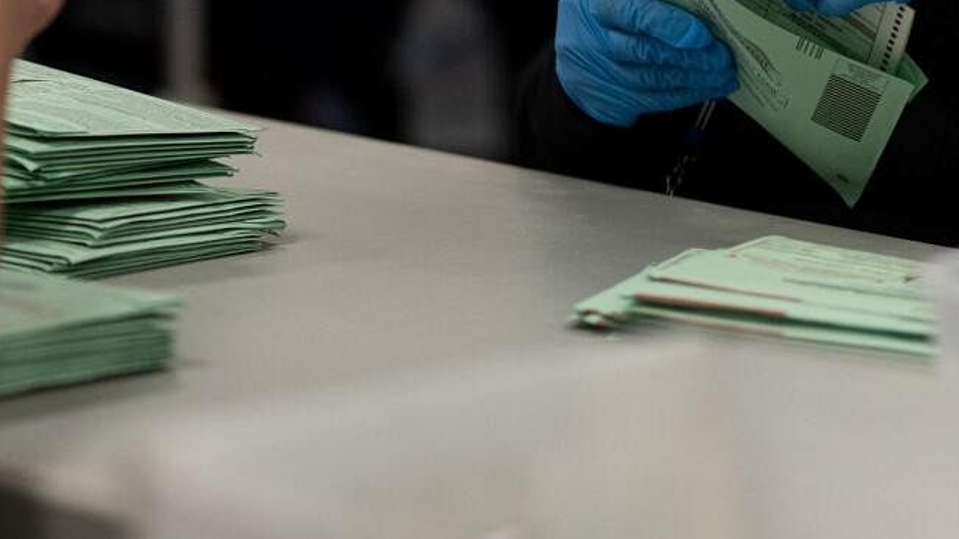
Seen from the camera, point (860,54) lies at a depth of 272 centimetres.
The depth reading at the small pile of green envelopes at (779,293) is 234 centimetres.
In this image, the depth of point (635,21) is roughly 280 centimetres.
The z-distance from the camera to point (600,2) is 284 centimetres.
